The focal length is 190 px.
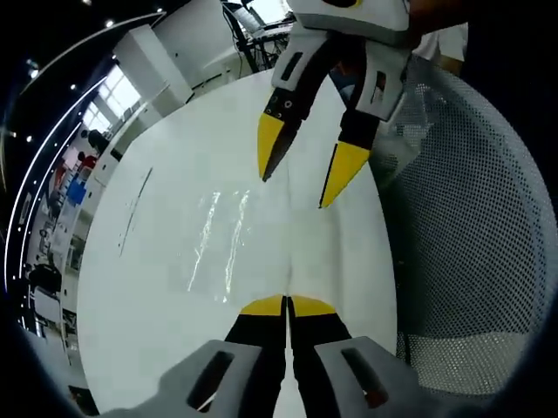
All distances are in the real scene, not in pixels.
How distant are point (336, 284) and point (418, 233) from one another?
116 millimetres

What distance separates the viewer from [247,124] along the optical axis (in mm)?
393

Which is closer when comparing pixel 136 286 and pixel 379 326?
pixel 379 326

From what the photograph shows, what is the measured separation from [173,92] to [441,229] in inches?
150.64

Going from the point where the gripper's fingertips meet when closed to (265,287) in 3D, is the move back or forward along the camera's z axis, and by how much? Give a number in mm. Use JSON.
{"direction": "forward", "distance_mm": 85}

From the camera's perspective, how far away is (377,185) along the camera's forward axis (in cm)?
25.2

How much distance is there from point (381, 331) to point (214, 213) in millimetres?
290

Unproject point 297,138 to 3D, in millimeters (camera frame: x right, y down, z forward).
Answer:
(25, -127, 315)

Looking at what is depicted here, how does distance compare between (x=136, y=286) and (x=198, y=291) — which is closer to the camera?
(x=198, y=291)

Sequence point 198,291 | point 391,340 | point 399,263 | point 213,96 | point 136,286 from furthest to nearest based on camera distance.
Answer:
point 213,96 → point 136,286 → point 198,291 → point 399,263 → point 391,340

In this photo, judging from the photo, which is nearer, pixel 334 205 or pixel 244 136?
pixel 334 205

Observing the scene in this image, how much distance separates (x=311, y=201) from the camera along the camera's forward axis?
0.25 metres

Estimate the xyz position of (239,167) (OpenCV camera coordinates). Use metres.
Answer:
(-0.081, -0.077, 0.324)

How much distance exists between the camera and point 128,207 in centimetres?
43.2

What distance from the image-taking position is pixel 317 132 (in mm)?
308

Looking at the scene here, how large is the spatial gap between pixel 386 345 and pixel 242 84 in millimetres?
794

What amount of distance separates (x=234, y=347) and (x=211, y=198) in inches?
11.22

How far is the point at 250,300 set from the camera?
0.675 ft

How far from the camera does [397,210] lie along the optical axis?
0.22 metres

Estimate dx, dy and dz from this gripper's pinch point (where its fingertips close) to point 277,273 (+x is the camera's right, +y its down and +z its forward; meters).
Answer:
(-0.005, 0.025, 0.090)

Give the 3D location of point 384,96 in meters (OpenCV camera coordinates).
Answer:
(0.066, -0.075, 0.092)

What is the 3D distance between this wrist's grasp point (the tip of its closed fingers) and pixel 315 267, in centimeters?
8.9

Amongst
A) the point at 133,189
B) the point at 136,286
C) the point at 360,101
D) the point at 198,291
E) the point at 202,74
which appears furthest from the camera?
the point at 202,74

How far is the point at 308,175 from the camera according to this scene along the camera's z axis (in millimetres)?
268

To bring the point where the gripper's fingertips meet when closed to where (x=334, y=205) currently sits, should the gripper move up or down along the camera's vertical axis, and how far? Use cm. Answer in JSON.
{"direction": "up", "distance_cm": 5.7}

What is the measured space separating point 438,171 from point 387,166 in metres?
0.09

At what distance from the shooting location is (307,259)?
212 millimetres
